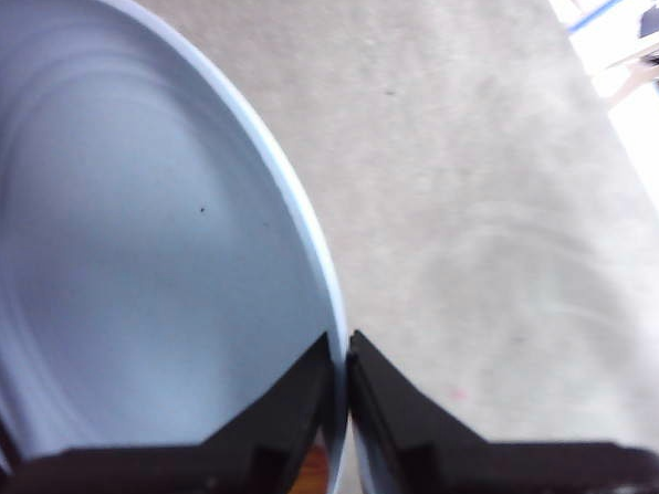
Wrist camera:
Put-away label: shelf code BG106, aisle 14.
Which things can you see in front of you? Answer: I can see a pale blue dish, a grey surface, dark gripper fingers and a bright area in the top right corner.
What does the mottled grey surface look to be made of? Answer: It looks like concrete or stone.
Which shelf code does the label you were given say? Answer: The shelf code is BG106.
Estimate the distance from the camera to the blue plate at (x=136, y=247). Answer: approximately 170 millimetres
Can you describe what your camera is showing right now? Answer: A pale blue, round-edged dish is seen very close up over a mottled grey surface, with dark gripper fingers at the bottom of the view.
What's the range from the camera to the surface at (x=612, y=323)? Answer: approximately 525 millimetres
